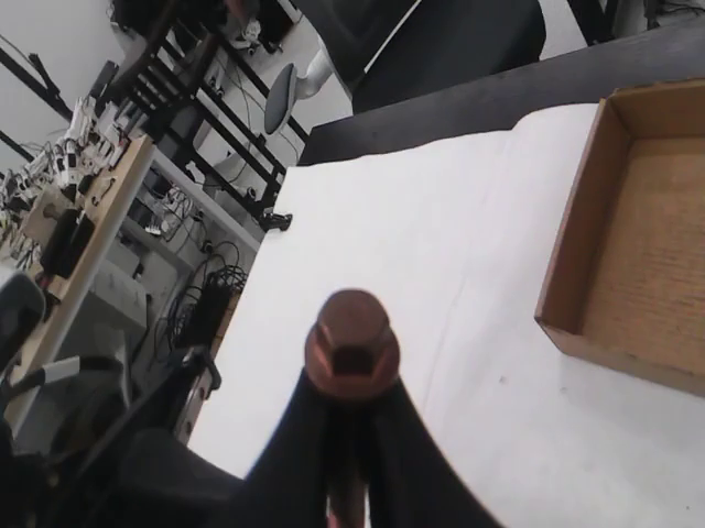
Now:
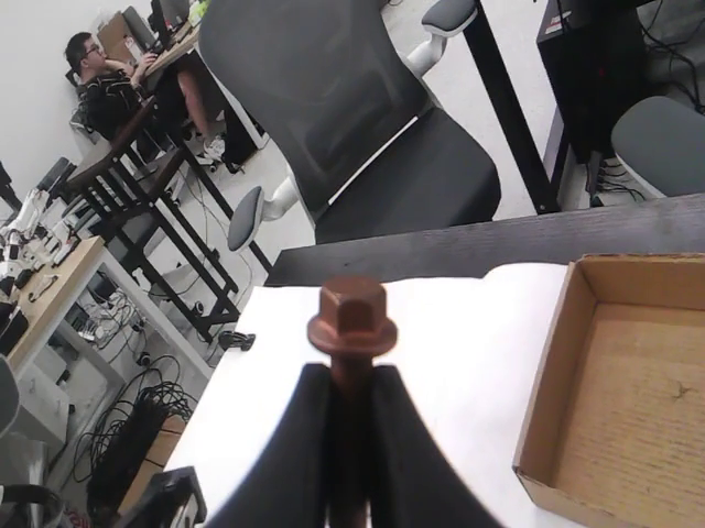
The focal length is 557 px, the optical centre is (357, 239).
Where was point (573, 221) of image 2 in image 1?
[609, 53]
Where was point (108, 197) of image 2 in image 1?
[152, 95]
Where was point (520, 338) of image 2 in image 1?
[550, 188]
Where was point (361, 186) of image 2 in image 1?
[396, 48]
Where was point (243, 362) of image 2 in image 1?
[284, 241]
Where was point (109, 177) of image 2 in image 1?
[150, 75]
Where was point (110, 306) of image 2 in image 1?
[171, 201]
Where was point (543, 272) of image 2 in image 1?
[574, 113]
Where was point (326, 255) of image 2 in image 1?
[356, 127]
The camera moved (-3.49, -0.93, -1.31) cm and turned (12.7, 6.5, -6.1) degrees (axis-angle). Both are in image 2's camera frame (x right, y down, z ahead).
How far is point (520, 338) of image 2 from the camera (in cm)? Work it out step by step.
Same point in image 1: (550, 188)
Lens distortion: small
Corrected for the turn = (550, 188) rotated by (-12.7, -6.5, 6.1) degrees = (480, 329)
Disparity in x = 480 − 520 = -40 px
Pixels from centre = 480 − 357 = 123 px
Depth = (focal length × move right − pixels from centre × move ahead) ÷ disparity = (557 × (-3.49) − 123 × (-1.31)) ÷ (-40) = (-1943.93 − (-161.13)) ÷ (-40) = -1782.8 ÷ (-40) = 44.6 cm
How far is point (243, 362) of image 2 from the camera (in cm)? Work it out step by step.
Same point in image 1: (284, 241)
Lens distortion: small
Corrected for the turn = (284, 241) rotated by (-12.7, -6.5, 6.1) degrees = (209, 356)
Disparity in x = 209 − 243 = -34 px
Pixels from centre = 209 − 357 = -148 px
Depth = (focal length × move right − pixels from centre × move ahead) ÷ disparity = (557 × (-3.49) − (-148) × (-1.31)) ÷ (-34) = (-1943.93 − 193.88) ÷ (-34) = -2137.81 ÷ (-34) = 62.9 cm
